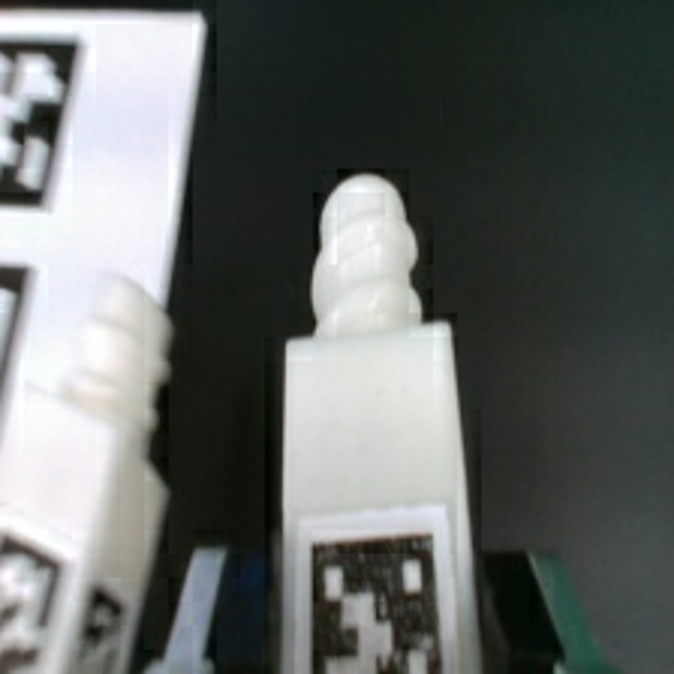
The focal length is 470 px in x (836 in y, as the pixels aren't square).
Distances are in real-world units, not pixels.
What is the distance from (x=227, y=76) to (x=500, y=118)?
10.5cm

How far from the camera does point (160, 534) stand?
14.1 centimetres

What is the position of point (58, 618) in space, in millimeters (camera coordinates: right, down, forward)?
(-64, 36, 107)

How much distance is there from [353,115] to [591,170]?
0.09 m

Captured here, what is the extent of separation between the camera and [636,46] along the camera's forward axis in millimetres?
183

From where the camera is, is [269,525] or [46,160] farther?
[46,160]

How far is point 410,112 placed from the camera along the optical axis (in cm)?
17.8

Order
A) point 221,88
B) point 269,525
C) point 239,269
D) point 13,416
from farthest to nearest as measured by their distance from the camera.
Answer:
point 221,88
point 239,269
point 269,525
point 13,416

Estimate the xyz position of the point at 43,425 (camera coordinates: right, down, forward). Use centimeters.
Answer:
(-7.4, 1.3, 11.8)

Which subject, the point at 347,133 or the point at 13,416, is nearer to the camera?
the point at 13,416

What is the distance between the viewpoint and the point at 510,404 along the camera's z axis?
0.15 m

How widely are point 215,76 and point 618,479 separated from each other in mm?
160

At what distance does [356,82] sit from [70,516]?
0.415 ft

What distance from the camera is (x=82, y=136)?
17.9 centimetres

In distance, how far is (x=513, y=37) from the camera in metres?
0.19

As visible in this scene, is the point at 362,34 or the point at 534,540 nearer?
the point at 534,540

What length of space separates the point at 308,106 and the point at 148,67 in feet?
0.21

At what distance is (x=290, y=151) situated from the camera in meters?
0.17

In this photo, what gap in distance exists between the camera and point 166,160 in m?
0.17

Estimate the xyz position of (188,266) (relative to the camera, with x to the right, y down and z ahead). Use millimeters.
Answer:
(-53, -13, 164)

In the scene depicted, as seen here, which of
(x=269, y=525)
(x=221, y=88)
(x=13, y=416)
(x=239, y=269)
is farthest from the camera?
(x=221, y=88)

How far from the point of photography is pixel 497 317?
0.16 meters

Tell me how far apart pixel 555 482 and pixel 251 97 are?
0.13 meters
